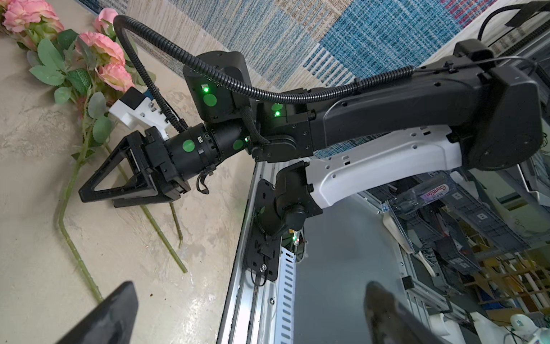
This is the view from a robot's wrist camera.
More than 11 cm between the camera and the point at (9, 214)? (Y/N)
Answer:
Y
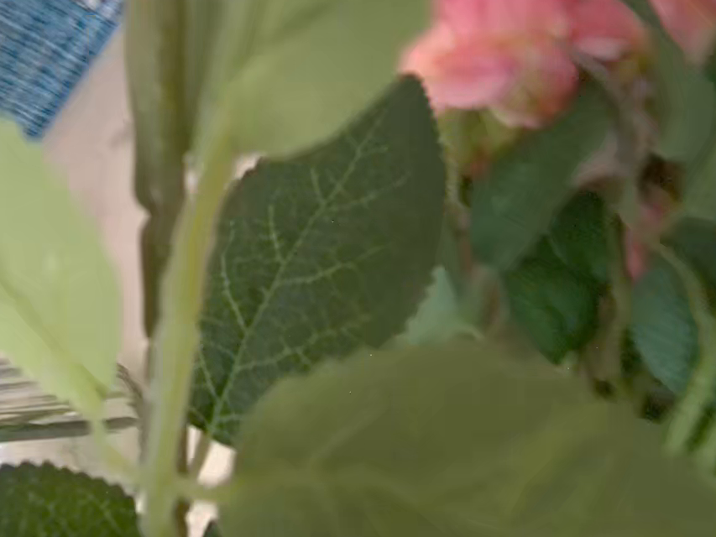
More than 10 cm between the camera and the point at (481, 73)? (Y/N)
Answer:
Y
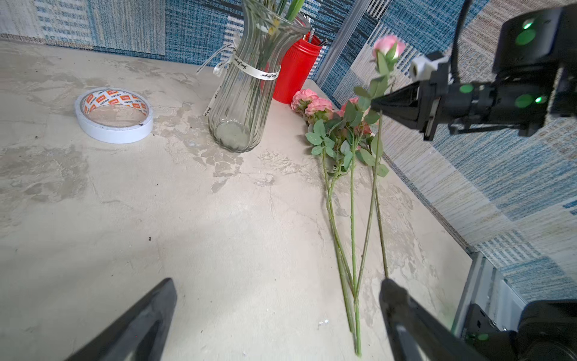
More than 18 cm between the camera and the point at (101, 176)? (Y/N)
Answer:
Y
